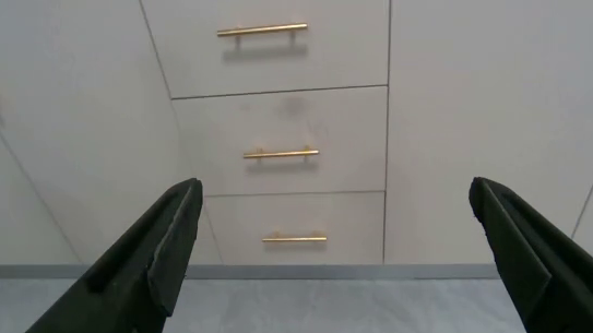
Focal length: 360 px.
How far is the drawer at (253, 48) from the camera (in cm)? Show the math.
Real span ~ 42.1 cm
Edges: (156, 48), (387, 48)
Span in the image = 387 - 156 = 231 px
Distance from the camera = focal length * real span / span in the image = 360 * 42.1 / 231 = 65.6 cm
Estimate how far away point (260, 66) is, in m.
0.672
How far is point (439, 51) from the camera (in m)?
0.648
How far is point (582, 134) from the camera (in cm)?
72.8
